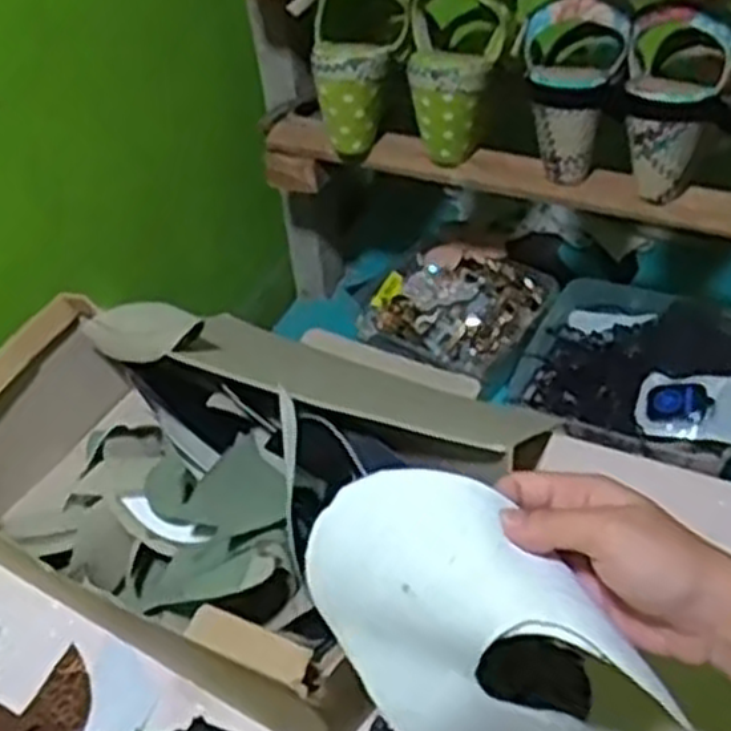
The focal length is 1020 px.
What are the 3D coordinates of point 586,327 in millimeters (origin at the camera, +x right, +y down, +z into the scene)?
(216, -37, 990)

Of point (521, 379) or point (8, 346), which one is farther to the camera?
point (521, 379)

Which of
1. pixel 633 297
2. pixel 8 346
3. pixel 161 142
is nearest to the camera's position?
pixel 8 346

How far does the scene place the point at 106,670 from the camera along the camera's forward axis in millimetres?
662

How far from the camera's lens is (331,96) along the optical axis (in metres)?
0.823

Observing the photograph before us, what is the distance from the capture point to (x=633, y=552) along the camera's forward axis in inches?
16.27

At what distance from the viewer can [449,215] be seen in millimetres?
1234

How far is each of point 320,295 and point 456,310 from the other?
194 mm

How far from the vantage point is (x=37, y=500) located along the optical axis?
76.0cm

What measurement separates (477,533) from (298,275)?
71.1cm

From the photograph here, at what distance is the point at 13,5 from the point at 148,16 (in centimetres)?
14.6

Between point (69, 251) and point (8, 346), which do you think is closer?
point (8, 346)

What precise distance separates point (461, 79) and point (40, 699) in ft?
1.732

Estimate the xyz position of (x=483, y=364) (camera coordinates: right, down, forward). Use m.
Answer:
(0.110, -0.001, 0.954)

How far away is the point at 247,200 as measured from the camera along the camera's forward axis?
1.020 metres

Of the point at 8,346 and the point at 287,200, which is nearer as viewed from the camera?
the point at 8,346

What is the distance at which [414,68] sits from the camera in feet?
2.597

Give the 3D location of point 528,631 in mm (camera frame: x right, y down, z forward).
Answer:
(67, 110, 420)

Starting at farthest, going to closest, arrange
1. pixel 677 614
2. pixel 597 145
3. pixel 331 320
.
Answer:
pixel 331 320
pixel 597 145
pixel 677 614

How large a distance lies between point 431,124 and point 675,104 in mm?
194

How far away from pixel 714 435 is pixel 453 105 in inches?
13.51

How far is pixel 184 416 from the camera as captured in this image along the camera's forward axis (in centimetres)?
72.6

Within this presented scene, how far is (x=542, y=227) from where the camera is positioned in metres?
1.178
